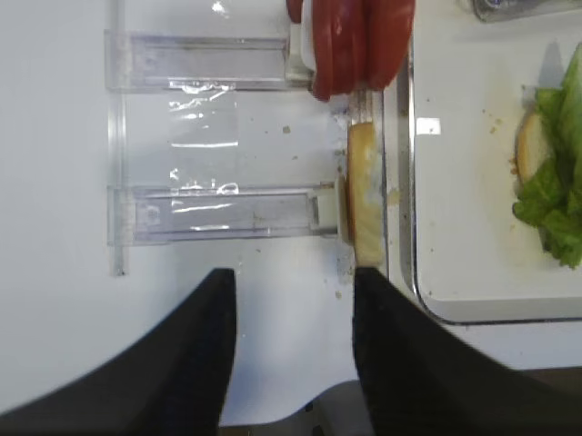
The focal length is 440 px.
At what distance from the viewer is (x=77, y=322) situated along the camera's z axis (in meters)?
0.30

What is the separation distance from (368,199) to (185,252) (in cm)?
14.1

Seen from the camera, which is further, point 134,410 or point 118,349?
point 118,349

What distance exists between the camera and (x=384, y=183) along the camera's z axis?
31.6cm

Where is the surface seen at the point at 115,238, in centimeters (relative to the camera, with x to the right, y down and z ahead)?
(-11.8, 2.7, 29.9)

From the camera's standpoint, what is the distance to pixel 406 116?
31.7 centimetres

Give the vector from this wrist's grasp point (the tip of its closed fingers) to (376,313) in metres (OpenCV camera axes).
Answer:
(0.017, -0.003, -0.027)

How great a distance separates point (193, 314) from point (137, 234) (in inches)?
8.91

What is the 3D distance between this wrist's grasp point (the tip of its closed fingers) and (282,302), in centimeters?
19.2

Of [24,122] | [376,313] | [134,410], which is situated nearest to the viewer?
[134,410]

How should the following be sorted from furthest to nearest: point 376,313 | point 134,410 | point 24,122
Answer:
point 24,122 > point 376,313 > point 134,410

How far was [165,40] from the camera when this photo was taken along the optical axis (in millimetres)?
305

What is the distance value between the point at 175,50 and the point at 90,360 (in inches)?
8.45

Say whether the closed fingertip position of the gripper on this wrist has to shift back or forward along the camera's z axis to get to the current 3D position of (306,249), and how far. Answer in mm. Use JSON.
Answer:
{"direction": "forward", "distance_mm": 189}

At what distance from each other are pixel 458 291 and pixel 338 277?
0.09 metres

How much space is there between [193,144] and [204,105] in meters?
0.03

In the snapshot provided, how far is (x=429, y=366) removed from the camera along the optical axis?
0.07 metres

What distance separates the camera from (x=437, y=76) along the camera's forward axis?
1.046 feet

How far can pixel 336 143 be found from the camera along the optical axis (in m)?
0.31

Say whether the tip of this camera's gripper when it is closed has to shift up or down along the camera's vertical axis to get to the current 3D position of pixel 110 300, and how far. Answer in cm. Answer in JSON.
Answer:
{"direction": "down", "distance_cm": 4.0}

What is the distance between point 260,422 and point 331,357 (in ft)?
0.21

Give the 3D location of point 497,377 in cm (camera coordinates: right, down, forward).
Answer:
(3.1, 2.7, 6.7)

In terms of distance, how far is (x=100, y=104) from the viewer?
0.985 ft

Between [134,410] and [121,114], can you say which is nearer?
[134,410]

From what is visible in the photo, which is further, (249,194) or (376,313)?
(249,194)

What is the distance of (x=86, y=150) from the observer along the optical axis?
29.9 centimetres

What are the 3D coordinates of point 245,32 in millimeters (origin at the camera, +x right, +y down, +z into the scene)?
(-32, -115, 310)
